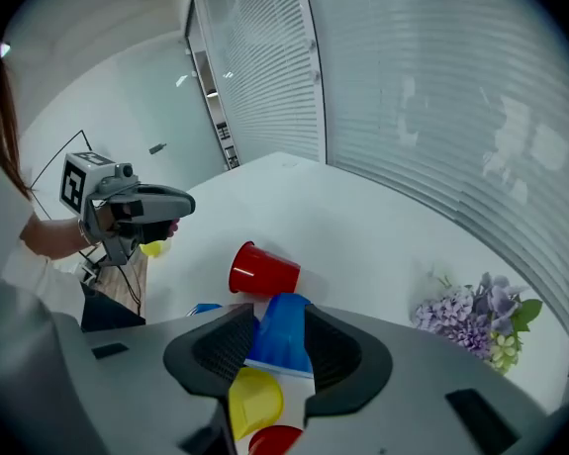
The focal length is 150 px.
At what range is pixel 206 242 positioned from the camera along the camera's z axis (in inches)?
11.89

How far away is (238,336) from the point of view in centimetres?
8.2

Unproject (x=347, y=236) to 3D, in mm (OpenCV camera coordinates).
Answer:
(112, 17, 253)

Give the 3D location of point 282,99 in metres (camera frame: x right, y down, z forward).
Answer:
(-0.006, -0.507, 0.487)

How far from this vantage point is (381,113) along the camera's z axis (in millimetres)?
262

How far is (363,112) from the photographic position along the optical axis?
0.969 ft

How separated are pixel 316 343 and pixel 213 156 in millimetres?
2338

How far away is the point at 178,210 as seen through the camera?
0.526ft

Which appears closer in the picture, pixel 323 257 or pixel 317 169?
pixel 323 257

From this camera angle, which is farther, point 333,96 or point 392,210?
point 333,96

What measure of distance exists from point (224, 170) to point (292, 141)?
1837 mm

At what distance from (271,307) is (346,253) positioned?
0.149m

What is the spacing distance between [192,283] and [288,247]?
18.4 cm

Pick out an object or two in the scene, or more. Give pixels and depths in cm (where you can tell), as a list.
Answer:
- blue cup (280, 344): 10.7 cm
- yellow cup (255, 400)
- tipped red cup (261, 271): 16.6 cm

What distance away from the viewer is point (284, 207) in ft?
1.134

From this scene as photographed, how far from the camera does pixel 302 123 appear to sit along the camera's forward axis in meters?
0.483

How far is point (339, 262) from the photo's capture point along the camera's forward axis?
0.221 meters

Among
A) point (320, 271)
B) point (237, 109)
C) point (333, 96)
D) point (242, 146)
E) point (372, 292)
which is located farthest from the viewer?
point (242, 146)
